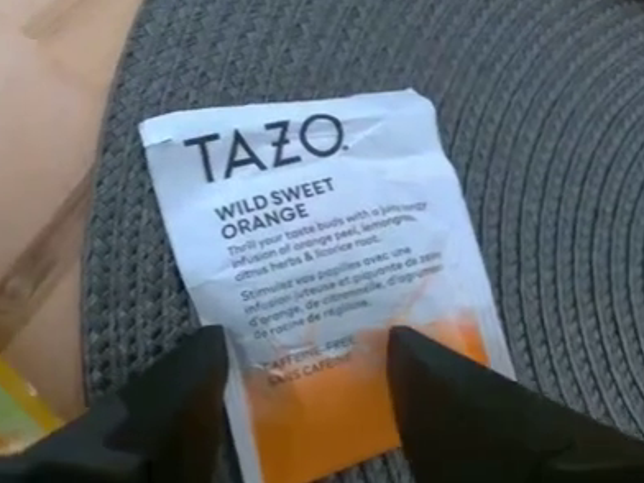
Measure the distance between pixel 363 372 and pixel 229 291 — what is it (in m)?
0.031

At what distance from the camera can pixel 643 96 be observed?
14.7cm

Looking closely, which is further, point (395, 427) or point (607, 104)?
point (607, 104)

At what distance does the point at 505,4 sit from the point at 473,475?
0.365 feet

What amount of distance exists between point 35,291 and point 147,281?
20 millimetres

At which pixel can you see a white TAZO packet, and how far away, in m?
[321,225], 0.106 m

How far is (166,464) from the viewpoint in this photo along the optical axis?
0.204 feet

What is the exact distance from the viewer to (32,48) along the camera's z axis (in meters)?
0.098

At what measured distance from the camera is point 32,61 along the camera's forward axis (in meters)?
0.098

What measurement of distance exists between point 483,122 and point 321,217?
0.161ft

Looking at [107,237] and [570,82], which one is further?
[570,82]

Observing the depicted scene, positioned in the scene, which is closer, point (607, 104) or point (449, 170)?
point (449, 170)

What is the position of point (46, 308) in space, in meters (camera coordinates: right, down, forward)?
(-0.051, 0.012, 0.092)

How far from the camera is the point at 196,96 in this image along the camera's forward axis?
0.106 meters

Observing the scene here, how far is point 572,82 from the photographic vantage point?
13.9cm

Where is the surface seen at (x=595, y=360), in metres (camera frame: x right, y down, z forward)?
(0.063, 0.028, 0.130)

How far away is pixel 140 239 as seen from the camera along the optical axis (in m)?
0.099

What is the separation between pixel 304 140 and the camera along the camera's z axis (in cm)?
10.8
